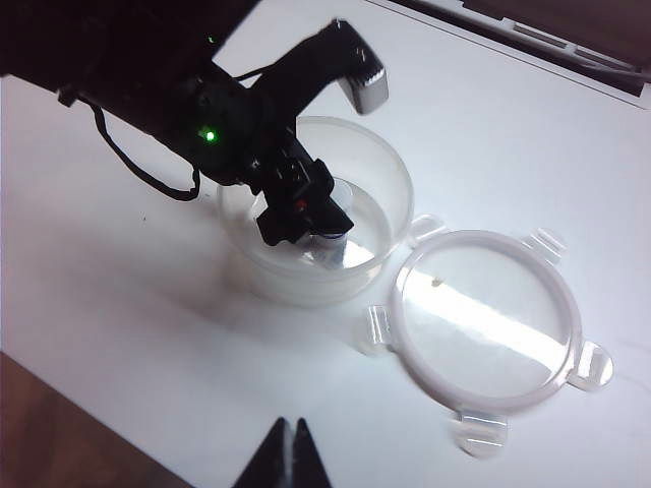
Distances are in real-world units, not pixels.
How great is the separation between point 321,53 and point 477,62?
346mm

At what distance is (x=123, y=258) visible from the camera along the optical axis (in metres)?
0.415

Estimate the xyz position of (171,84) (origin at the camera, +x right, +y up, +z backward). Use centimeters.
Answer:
(-8.1, 8.0, -23.5)

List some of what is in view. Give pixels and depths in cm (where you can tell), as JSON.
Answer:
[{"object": "lid", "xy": [482, 319], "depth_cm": 39.3}, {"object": "clear round box", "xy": [399, 178]}]

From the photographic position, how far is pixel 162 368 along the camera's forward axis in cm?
37.0

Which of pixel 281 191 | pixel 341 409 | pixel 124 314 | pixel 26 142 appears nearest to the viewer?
pixel 281 191

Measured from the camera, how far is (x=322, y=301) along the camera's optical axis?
40.0cm

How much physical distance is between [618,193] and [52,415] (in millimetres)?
542

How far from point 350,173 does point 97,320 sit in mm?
261

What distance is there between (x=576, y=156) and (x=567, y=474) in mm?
307

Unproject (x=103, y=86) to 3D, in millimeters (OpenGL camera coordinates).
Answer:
(-111, 76, -226)

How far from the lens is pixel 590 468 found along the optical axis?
1.126 feet

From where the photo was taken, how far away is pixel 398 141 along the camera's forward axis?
0.486 meters

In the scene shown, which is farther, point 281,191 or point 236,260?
point 236,260

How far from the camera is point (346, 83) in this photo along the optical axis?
0.277m

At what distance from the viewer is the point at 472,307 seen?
0.398 metres

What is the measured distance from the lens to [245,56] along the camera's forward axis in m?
0.541

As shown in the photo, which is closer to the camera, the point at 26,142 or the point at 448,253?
the point at 448,253
